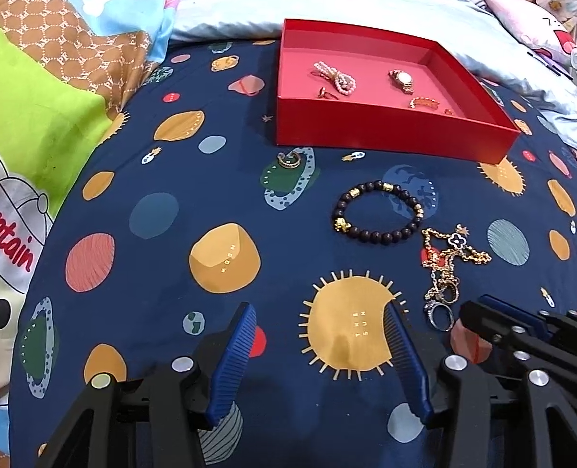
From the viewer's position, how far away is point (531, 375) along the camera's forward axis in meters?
0.06

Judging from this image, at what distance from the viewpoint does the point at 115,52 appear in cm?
28.1

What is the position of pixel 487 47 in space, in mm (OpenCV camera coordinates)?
(435, -424, 450)

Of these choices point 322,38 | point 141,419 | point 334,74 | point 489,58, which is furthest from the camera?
point 489,58

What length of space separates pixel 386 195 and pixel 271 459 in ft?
0.67

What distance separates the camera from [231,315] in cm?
17.1

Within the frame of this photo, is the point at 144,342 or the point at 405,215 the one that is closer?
the point at 144,342

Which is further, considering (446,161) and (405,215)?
(446,161)

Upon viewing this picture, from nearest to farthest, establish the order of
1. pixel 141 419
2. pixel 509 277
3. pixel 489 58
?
pixel 141 419 → pixel 509 277 → pixel 489 58

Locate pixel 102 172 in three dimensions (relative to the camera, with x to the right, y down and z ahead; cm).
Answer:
(-17.5, -5.6, 23.2)

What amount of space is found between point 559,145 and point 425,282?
0.42 metres

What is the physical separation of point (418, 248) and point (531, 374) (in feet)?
0.49

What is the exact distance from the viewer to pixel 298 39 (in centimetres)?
36.1

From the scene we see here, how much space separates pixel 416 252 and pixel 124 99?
36.2cm

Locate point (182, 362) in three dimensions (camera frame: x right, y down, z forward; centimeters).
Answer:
(-3.3, 3.9, 7.9)

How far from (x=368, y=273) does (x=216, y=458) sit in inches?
5.90

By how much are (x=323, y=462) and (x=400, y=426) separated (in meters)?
0.05

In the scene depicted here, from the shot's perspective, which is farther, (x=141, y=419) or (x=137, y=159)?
(x=137, y=159)

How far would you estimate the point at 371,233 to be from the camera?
202 mm

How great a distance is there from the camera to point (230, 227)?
0.667ft

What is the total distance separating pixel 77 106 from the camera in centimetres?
22.2

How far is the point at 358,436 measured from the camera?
13.3 centimetres

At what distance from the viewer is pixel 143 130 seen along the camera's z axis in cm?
26.4
